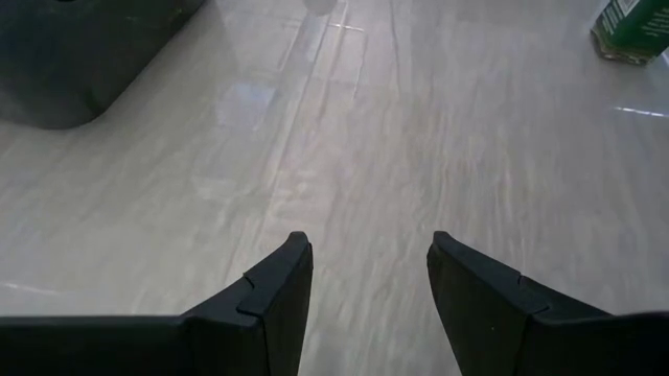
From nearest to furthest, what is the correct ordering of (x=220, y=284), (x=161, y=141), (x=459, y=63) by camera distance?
(x=220, y=284)
(x=161, y=141)
(x=459, y=63)

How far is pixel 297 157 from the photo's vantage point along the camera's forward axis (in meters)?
0.20

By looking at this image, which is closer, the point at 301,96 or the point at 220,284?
the point at 220,284

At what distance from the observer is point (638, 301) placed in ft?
0.52

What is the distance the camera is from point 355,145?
0.20 metres

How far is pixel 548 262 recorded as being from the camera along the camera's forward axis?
169 mm

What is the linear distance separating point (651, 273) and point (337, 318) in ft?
0.52

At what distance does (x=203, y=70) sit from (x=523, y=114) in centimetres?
22.3

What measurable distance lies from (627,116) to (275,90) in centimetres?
24.4

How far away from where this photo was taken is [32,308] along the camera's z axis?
0.14 m

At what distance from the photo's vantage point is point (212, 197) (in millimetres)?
179

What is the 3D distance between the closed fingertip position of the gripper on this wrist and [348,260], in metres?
0.06

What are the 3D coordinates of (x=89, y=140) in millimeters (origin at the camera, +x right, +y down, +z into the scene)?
(-145, -30, 196)

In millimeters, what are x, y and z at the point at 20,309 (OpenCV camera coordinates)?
(-136, 51, 144)

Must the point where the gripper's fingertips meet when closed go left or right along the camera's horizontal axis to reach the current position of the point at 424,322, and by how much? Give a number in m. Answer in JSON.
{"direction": "right", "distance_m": 0.029}

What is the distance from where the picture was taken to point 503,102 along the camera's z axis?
0.23 meters

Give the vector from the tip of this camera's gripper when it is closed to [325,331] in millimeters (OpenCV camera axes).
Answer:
(-15, 41, 36)

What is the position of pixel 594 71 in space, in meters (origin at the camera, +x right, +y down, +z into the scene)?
(0.200, -0.093, 0.260)

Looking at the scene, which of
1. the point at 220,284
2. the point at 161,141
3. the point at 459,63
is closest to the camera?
the point at 220,284

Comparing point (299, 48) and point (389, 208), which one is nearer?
point (389, 208)

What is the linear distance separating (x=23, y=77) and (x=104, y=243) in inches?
3.66

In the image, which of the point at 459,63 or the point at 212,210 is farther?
the point at 459,63

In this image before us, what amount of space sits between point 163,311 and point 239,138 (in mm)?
103

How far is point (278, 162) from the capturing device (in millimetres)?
195

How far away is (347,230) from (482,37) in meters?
0.22

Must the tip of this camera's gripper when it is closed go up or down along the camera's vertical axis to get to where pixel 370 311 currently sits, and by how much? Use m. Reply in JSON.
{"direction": "down", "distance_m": 0.034}

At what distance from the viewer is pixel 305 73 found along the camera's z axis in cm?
24.0
